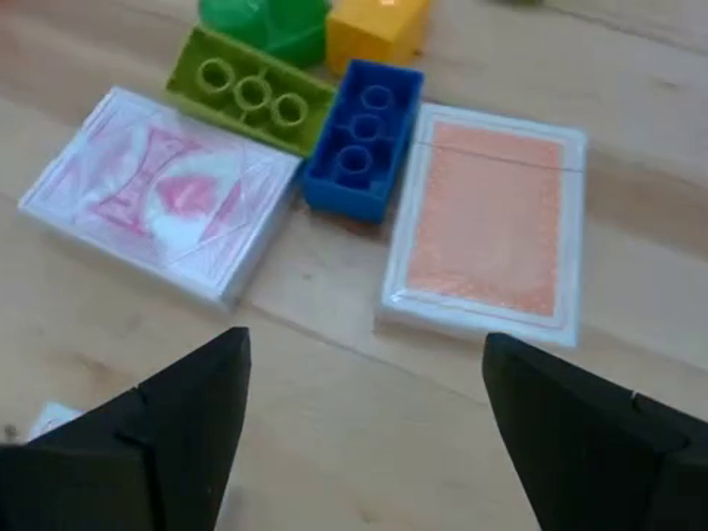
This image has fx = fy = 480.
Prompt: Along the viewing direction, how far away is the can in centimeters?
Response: not in this picture

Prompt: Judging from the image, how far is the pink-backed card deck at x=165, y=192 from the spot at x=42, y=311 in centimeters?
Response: 6.8

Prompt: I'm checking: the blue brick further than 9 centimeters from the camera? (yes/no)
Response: yes

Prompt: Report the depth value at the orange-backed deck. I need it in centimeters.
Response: 18.0

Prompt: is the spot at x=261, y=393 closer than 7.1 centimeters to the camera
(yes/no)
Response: no

